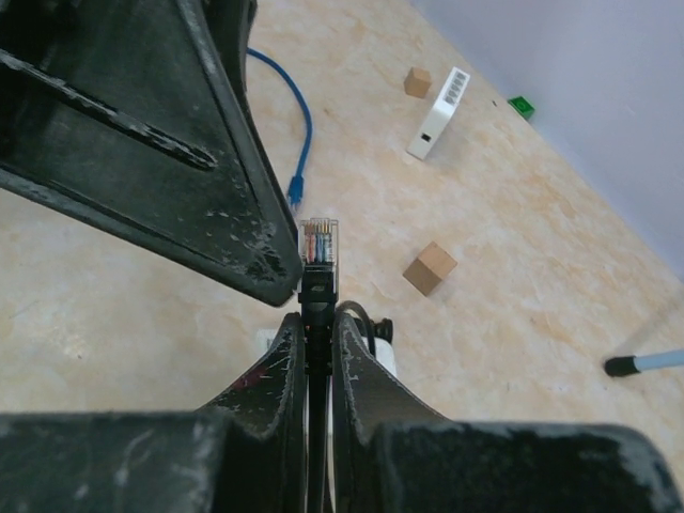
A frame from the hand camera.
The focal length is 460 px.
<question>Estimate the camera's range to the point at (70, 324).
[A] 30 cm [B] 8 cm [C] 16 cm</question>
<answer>[A] 30 cm</answer>
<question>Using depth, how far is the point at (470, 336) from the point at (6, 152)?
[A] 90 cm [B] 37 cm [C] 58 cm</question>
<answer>[B] 37 cm</answer>
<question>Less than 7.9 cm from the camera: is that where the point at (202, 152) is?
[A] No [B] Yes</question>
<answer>[A] No</answer>
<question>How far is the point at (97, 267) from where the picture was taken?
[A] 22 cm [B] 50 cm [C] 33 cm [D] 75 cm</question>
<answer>[C] 33 cm</answer>
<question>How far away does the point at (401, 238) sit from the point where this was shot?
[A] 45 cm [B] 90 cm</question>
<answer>[A] 45 cm</answer>
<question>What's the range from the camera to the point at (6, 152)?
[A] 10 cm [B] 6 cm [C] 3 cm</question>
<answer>[A] 10 cm</answer>
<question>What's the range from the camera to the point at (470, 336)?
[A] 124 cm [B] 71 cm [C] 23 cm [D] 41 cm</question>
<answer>[D] 41 cm</answer>
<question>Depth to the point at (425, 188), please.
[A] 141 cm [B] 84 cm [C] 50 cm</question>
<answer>[C] 50 cm</answer>
